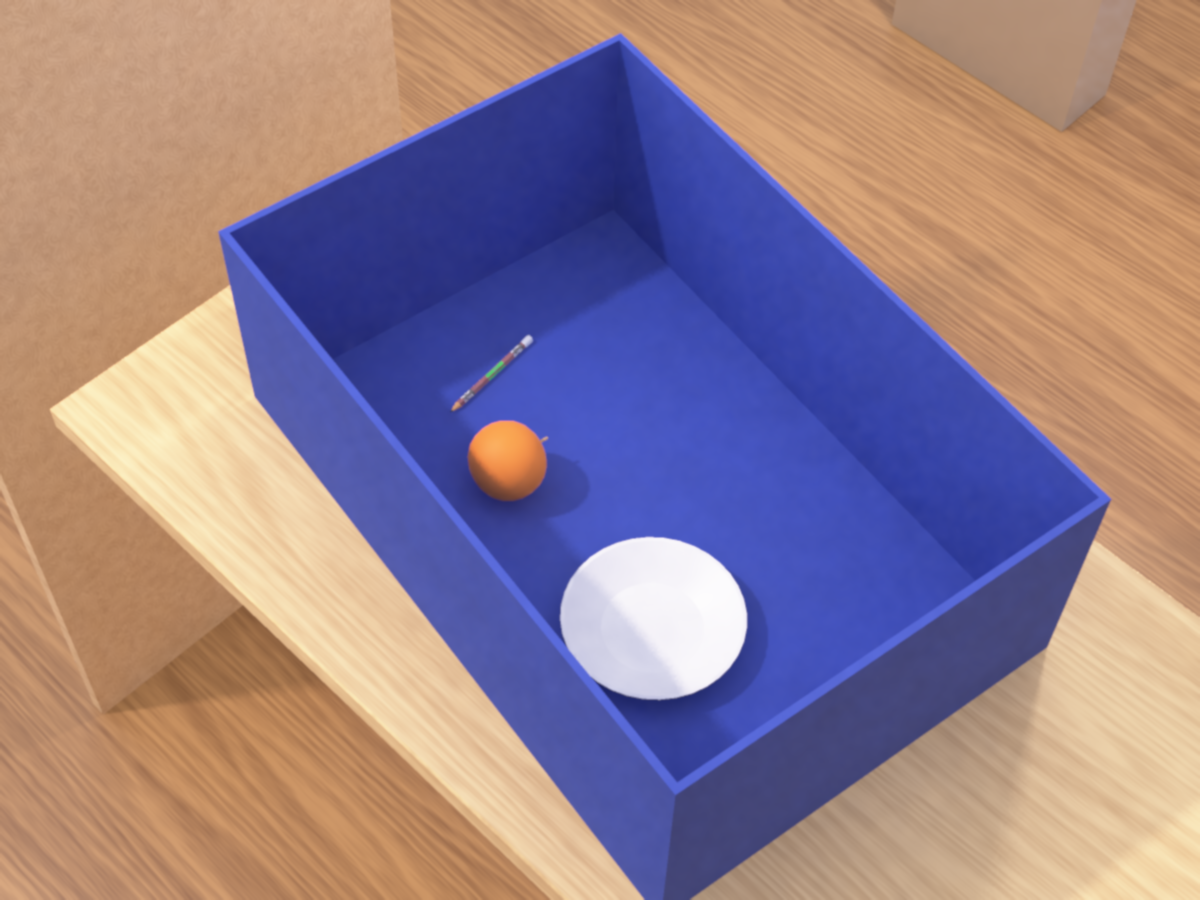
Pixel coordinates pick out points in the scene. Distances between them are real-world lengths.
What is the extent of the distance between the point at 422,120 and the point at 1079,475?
183.2cm

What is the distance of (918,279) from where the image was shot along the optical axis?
2.839 metres

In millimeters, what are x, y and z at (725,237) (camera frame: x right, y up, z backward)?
(110, 187, -1655)

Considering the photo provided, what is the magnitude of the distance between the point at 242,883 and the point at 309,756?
0.181 m

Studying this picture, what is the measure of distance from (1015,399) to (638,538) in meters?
1.278

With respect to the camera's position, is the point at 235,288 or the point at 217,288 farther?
the point at 217,288

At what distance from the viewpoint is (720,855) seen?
4.556 feet

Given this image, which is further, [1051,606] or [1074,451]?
[1074,451]

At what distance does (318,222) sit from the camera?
156.2 cm

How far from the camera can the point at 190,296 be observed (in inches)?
79.18

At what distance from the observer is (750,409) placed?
66.23 inches

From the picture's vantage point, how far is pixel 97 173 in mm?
1791

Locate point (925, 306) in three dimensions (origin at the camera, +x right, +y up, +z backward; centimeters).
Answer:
(48.5, 21.4, -280.9)

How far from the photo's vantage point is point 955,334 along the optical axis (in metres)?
2.779

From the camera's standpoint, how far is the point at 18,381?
1887 mm

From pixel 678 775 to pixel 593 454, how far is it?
313 mm

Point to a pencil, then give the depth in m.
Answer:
[492,372], 1.692 m
